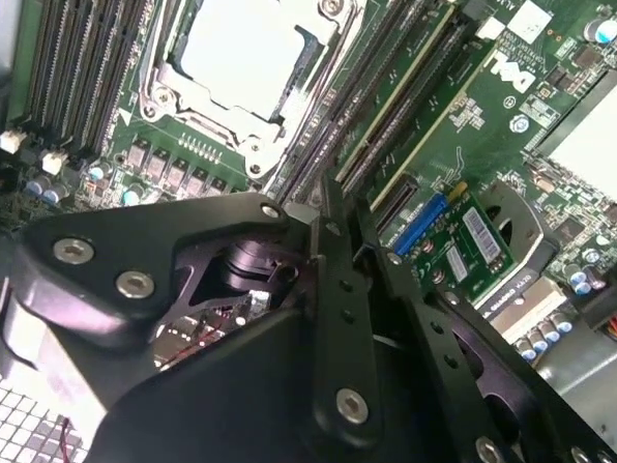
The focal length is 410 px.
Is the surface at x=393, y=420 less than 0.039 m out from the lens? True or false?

False.

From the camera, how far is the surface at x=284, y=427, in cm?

6.4 cm.

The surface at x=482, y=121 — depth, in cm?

18.4 cm.

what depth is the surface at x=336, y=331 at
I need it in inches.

3.2 in.

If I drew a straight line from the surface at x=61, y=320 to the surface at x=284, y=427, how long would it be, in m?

0.040 m.

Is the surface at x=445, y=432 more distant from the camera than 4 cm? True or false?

True.

